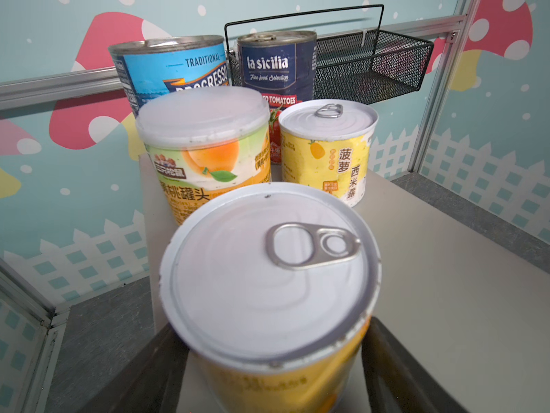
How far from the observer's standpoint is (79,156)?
17.09 inches

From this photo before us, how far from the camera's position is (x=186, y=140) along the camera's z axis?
10.8 cm

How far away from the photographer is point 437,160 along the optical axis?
0.82 m

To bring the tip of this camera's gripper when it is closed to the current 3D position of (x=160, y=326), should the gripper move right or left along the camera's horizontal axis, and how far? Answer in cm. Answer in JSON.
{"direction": "left", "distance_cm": 6.1}

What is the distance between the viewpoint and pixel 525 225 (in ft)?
2.15

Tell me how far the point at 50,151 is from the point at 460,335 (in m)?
0.60

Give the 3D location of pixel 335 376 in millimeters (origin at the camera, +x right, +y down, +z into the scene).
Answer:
(18, 47, 71)

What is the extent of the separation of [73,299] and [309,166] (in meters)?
0.71

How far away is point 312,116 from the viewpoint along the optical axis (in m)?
0.18

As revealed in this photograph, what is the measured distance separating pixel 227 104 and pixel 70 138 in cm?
45.5

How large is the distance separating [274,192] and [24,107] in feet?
1.67

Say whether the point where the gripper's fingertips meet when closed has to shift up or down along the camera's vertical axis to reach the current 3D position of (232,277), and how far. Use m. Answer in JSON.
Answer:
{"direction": "up", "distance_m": 0.027}

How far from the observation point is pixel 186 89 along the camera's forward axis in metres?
0.15

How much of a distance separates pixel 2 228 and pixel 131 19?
440mm

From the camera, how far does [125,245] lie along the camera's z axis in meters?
0.57

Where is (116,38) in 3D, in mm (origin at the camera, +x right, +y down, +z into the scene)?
(-266, -263, 374)

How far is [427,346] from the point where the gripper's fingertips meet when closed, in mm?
78

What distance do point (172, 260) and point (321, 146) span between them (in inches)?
4.58

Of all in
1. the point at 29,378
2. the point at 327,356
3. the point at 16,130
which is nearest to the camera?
the point at 327,356

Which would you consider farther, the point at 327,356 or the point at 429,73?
the point at 429,73

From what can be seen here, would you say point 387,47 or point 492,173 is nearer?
point 387,47

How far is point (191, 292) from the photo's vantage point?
7.1 centimetres

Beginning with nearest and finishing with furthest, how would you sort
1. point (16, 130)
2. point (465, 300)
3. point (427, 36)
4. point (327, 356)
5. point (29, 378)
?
point (327, 356), point (465, 300), point (16, 130), point (29, 378), point (427, 36)

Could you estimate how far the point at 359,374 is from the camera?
0.346ft

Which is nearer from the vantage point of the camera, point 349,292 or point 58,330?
point 349,292

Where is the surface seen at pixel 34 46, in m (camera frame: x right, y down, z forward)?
(-0.366, -0.227, 0.339)

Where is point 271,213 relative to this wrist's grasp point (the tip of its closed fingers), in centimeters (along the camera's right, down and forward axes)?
(0.0, -4.5, 0.1)
